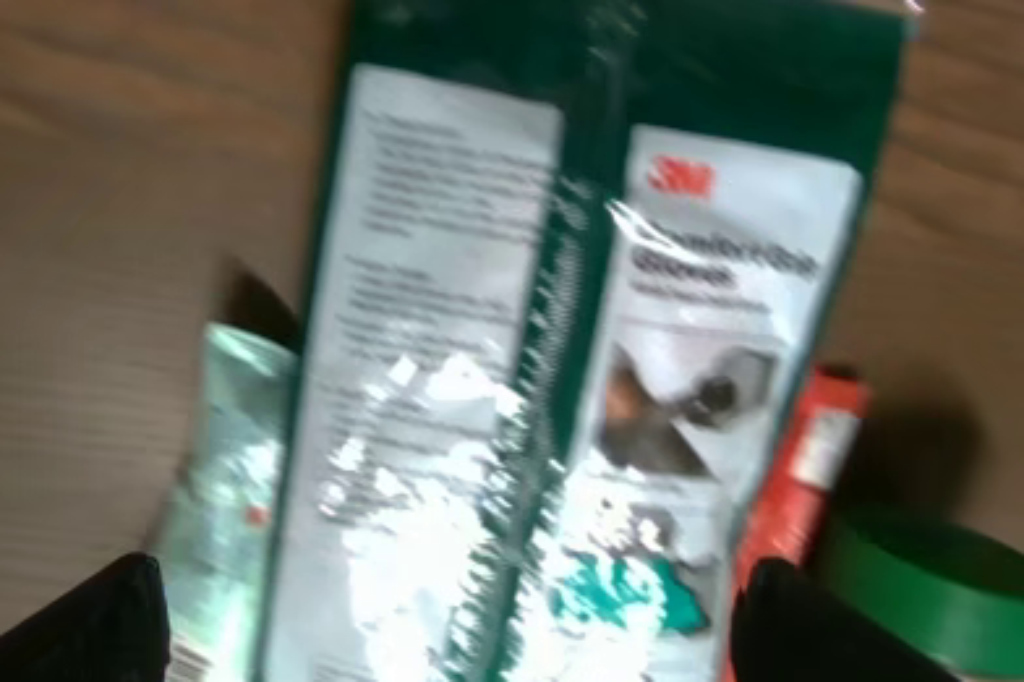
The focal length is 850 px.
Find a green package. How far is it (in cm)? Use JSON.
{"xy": [615, 92], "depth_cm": 20.7}
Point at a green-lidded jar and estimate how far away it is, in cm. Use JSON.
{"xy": [965, 599], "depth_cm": 22.9}
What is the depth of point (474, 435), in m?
0.218
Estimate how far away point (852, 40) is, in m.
0.211
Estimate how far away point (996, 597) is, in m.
0.229
